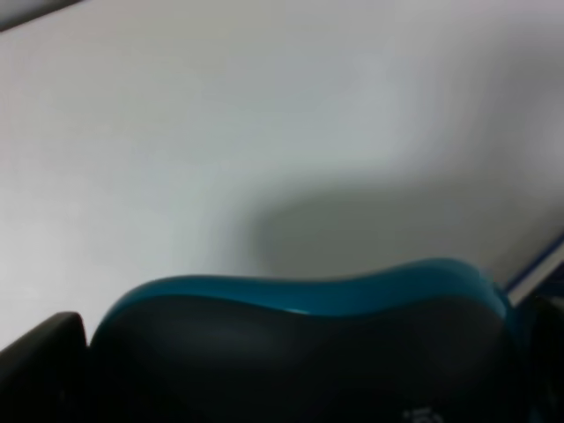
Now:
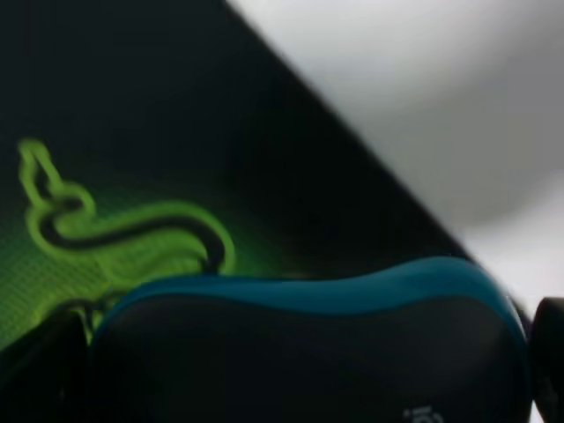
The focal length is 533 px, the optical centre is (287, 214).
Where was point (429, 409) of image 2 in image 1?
on the gripper
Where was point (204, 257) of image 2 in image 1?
out of view
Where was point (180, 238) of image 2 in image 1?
out of view
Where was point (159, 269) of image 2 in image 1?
out of view
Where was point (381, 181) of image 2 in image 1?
out of view
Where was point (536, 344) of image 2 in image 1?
on the gripper
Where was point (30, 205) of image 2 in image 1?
out of view
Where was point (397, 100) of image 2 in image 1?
out of view
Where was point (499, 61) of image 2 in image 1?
out of view
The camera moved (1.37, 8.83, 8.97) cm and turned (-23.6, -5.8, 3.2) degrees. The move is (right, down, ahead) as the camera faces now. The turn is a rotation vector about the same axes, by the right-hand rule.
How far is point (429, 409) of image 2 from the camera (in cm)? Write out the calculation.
Match in image 1: it moves with the camera, so can't triangulate
Depth by eye ≈ 9.9 cm
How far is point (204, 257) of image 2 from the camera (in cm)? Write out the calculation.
Match in image 1: out of view, so can't triangulate
Depth by eye ≈ 20.6 cm
